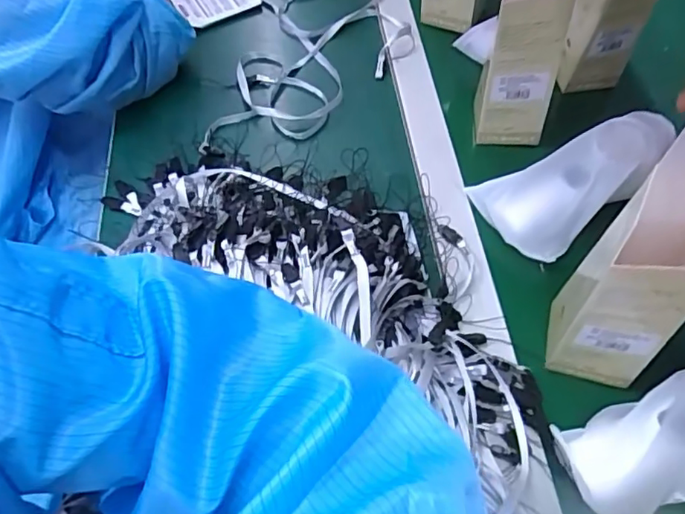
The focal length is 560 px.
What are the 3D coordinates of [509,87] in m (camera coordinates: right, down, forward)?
(0.153, -0.157, 0.508)

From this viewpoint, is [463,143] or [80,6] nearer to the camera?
[80,6]

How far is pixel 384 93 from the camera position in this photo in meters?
0.606

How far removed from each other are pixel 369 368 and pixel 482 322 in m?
0.163

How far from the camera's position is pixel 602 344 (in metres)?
0.391

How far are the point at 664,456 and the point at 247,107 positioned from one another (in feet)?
1.558

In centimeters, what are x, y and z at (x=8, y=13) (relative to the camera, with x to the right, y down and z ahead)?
(-29.9, -21.8, 49.6)

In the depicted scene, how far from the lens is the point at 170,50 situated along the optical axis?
1.947 ft

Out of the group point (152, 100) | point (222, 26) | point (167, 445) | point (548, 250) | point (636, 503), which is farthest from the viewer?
point (222, 26)

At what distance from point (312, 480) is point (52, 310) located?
0.155 metres

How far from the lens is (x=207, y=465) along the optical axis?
0.314 meters

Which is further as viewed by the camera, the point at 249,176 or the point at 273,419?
the point at 249,176

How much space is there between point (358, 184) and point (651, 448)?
315 millimetres

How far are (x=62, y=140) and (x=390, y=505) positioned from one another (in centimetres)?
63.1

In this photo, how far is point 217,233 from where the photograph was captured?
433 mm

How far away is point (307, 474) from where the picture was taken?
0.934 ft

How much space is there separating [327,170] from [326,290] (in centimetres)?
16.6

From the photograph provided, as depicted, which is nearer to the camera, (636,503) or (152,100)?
(636,503)

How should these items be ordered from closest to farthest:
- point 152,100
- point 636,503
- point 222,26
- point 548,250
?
point 636,503, point 548,250, point 152,100, point 222,26

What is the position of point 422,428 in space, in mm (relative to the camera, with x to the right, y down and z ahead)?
(43, 92, 310)

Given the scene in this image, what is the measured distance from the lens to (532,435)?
41.3cm

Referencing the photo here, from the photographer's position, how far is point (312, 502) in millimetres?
282

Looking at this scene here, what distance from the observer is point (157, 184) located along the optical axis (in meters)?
0.527
